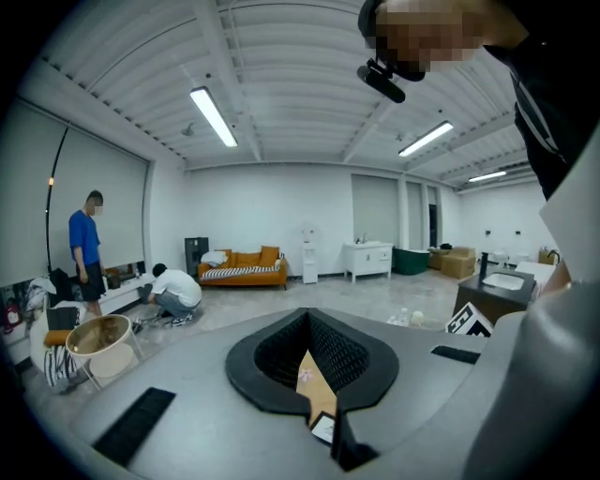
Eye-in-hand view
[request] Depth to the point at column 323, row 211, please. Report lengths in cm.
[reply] 315.8
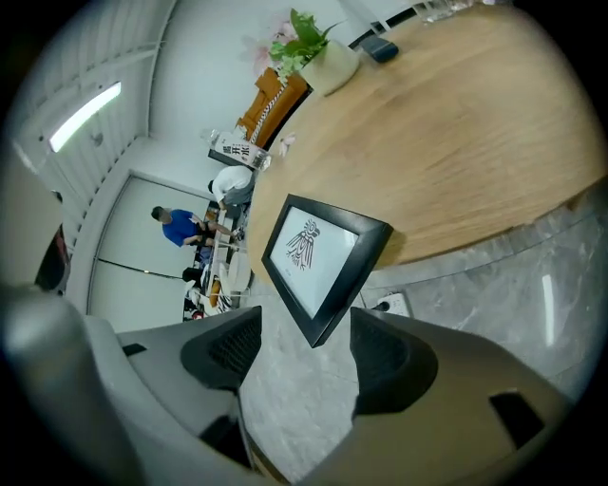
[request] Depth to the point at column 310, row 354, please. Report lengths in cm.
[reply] 65.8
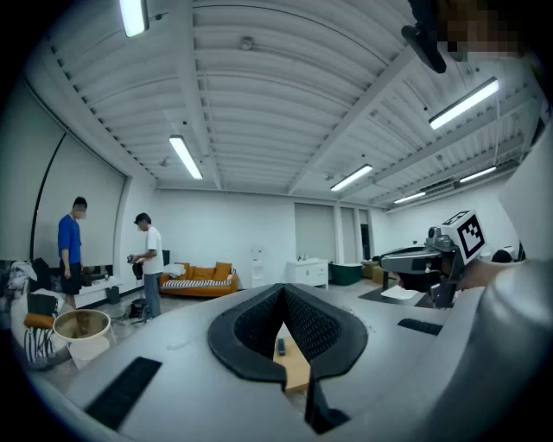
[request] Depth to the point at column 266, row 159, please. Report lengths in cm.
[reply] 242.8
